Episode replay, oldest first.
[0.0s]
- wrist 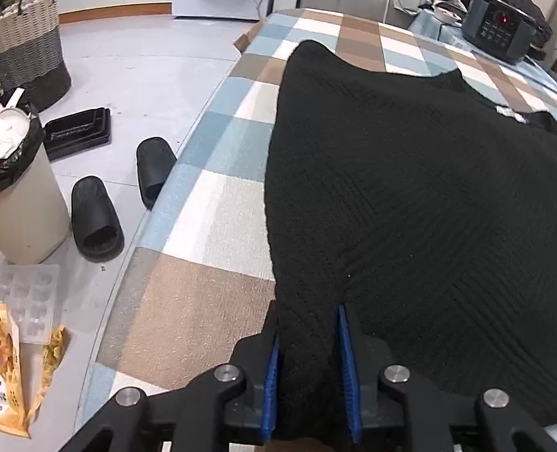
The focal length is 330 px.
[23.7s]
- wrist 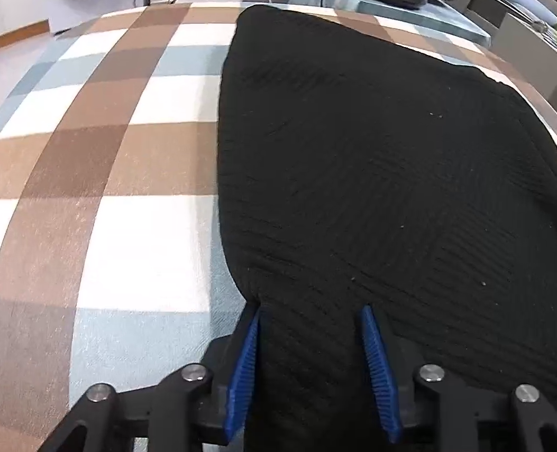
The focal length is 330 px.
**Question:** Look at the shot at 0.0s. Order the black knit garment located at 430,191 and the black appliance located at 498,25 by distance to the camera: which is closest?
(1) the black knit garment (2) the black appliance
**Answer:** 1

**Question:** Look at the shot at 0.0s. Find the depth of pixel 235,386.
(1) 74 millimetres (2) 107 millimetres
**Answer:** 1

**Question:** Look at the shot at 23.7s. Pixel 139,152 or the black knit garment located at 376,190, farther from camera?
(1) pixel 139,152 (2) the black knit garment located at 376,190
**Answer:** 1

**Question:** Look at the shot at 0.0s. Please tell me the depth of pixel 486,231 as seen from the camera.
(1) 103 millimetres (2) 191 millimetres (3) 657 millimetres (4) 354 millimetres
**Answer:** 2

